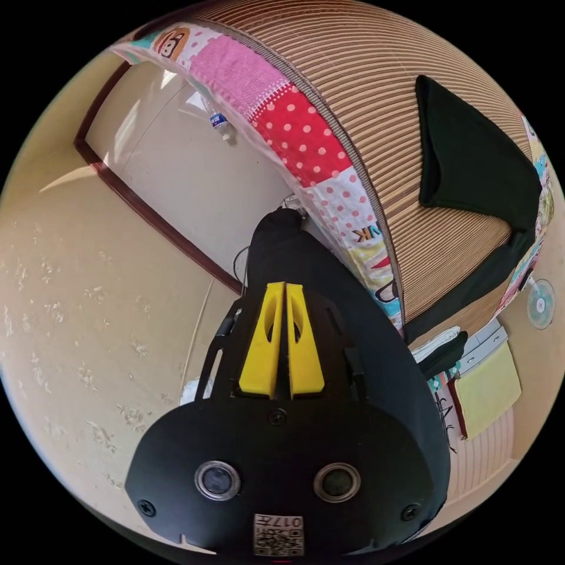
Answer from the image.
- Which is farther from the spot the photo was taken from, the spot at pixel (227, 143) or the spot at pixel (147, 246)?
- The spot at pixel (147, 246)
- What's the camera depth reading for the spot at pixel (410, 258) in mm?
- 262 mm
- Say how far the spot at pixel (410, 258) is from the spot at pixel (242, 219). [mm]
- 848 mm
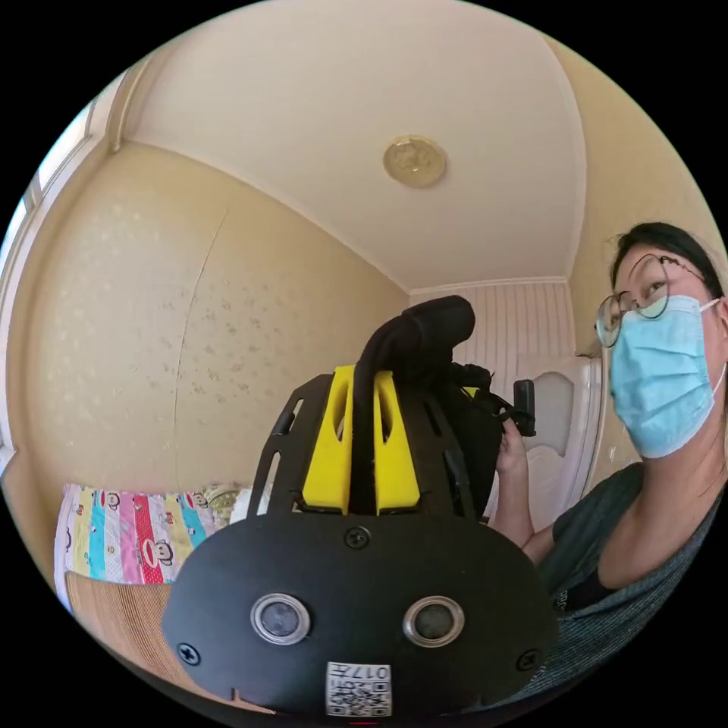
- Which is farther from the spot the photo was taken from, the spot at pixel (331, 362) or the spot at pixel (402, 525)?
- The spot at pixel (331, 362)
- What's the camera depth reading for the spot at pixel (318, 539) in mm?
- 46 mm
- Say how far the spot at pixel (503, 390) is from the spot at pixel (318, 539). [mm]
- 2457 mm
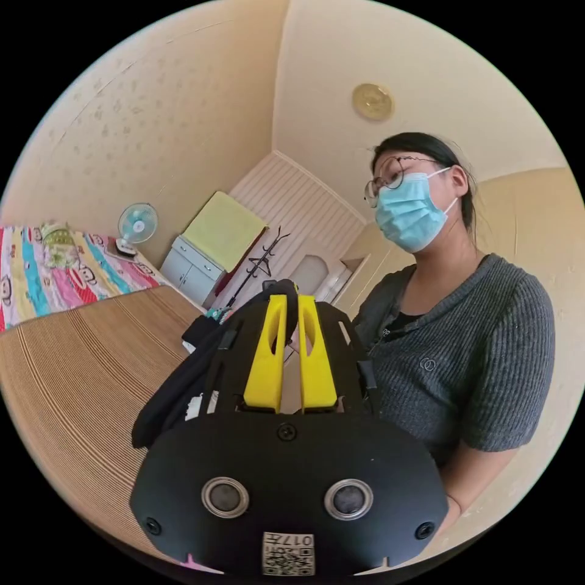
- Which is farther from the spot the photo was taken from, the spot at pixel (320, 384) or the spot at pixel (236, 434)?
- The spot at pixel (320, 384)
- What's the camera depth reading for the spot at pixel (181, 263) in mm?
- 1998 mm
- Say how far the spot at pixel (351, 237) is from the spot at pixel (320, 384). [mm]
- 3253 mm
